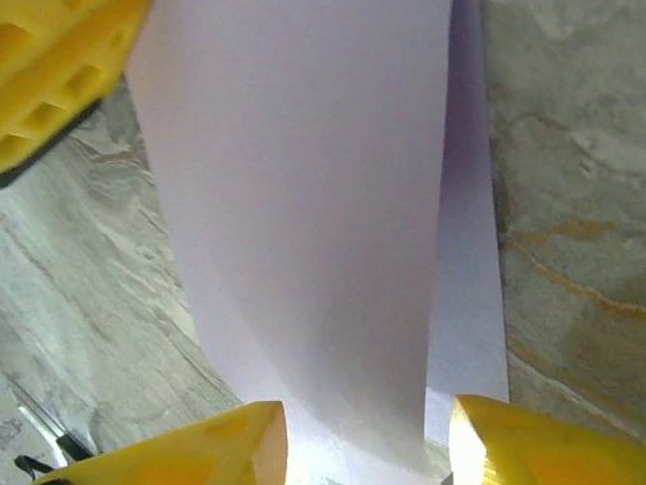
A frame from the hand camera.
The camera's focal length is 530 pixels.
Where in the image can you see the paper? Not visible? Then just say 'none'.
297,168

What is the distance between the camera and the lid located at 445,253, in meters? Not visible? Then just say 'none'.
none

